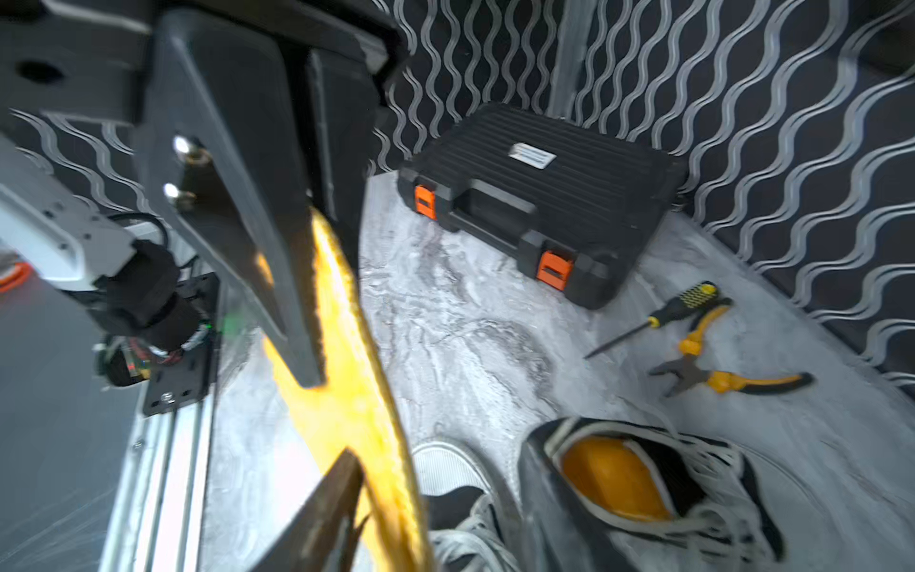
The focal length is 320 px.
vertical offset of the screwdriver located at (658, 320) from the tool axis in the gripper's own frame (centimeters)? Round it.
13 cm down

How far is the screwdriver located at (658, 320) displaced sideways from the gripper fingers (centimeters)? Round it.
26 cm to the right

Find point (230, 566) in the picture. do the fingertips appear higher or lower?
higher

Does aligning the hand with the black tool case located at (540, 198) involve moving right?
yes

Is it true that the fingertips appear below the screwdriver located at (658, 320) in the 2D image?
yes

